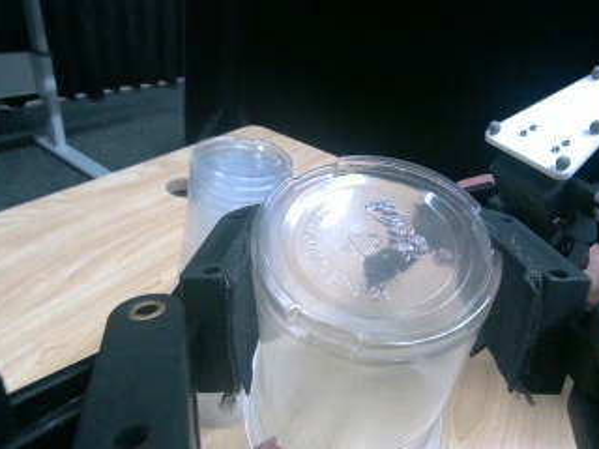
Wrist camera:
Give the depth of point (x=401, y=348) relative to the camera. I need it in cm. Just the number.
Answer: 7.3
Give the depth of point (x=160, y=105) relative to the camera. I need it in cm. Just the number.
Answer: 234.7
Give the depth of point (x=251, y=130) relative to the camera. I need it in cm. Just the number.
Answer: 71.7
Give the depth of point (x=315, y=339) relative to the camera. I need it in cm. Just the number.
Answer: 7.7
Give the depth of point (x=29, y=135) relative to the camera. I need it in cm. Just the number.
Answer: 179.1
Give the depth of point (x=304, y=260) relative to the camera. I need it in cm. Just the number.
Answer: 8.6
